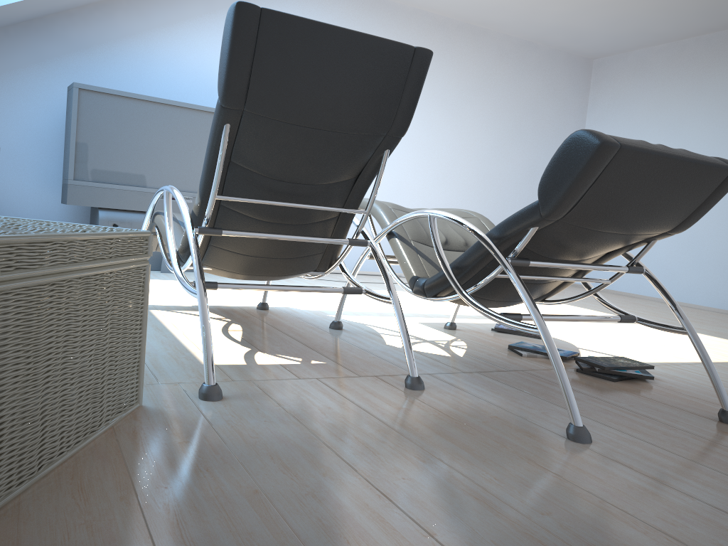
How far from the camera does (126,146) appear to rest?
5.17 metres

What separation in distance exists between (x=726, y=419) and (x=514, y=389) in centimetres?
74

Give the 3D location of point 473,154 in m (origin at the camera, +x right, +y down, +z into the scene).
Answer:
(1.29, -1.39, 7.43)

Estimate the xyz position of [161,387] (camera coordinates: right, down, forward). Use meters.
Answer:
(-0.66, 0.37, 2.04)

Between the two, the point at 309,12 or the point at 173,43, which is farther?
the point at 309,12

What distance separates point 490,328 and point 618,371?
1241 mm

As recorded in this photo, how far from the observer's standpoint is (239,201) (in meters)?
2.33

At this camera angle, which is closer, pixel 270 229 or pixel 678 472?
pixel 678 472

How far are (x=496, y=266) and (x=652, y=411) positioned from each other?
2.57 ft

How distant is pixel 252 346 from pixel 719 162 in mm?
1958

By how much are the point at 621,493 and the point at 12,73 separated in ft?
18.0

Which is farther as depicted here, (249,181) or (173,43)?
(173,43)

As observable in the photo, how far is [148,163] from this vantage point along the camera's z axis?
5281mm

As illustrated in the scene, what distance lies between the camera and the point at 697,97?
6.85 m

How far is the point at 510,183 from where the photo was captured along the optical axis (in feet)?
25.4

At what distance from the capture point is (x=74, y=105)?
491cm

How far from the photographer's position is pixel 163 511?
48.2 inches

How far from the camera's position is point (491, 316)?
227 cm

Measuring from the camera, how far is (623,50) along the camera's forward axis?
764 cm

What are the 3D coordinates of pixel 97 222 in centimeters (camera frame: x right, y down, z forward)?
(-218, -41, 515)

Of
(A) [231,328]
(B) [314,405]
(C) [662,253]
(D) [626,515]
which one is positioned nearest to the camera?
(D) [626,515]

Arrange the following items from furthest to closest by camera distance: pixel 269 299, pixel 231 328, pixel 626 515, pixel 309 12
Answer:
pixel 309 12, pixel 269 299, pixel 231 328, pixel 626 515

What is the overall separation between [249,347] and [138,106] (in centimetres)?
326
